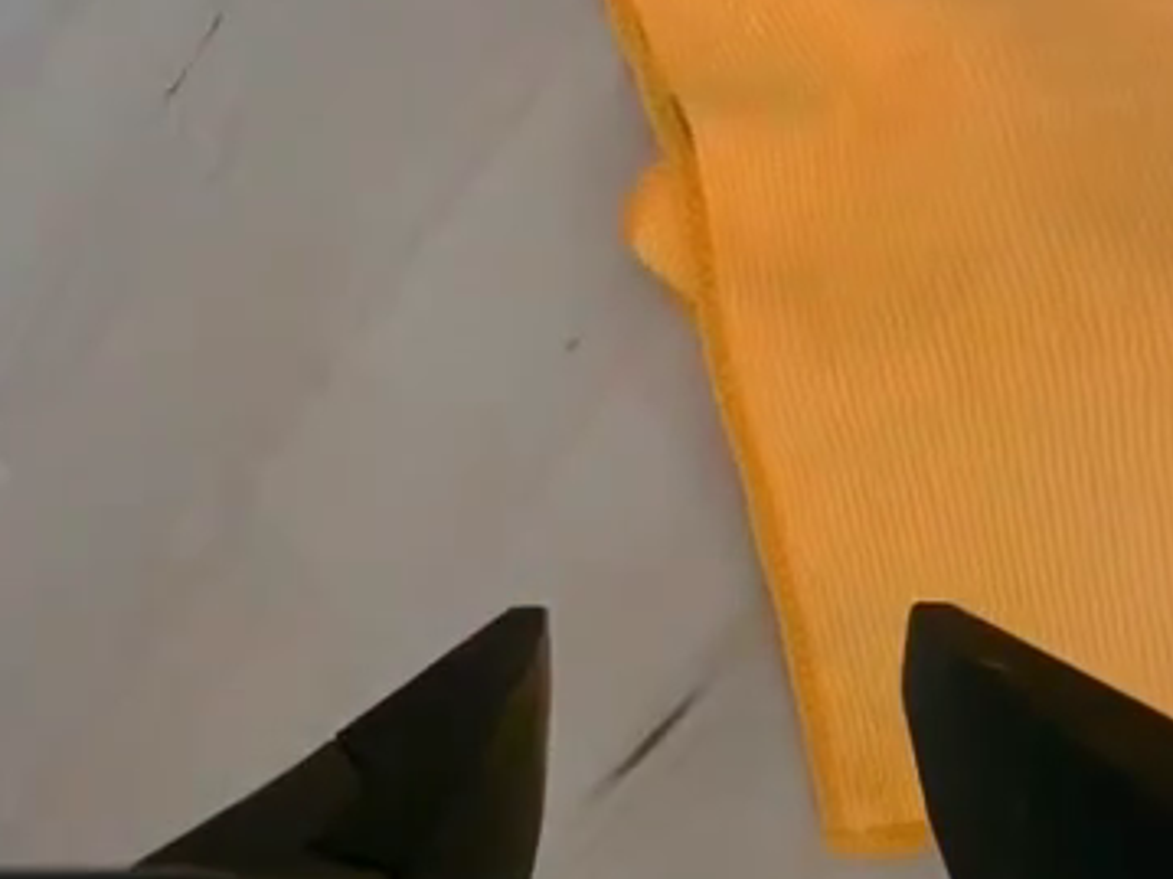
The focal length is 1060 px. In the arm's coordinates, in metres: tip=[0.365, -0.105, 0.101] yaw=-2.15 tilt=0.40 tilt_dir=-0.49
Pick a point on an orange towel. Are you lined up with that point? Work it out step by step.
Orange towel: at (1102, 135)
Where the gripper would land: (692, 597)
Error right in the picture ~ 0.079 m
Error up in the picture ~ 0.089 m
Picture right, in the arm's axes = (cos(yaw), sin(yaw)) = (cos(-2.15), sin(-2.15)) = (-0.547, -0.837)
Picture up, in the arm's axes = (-sin(yaw), cos(yaw)) = (0.837, -0.547)
Move = error right * picture right + error up * picture up = 0.079 * (-0.547, -0.837) + 0.089 * (0.837, -0.547) = (0.031, -0.115) m
Target = tip + move = (0.365, -0.105) + (0.031, -0.115) = (0.396, -0.220) m
Distance to move = sqrt(0.031**2 + (-0.115)**2) = 0.119 m
Lined up (within 0.02 m)? 0.119 >= 0.02, so no
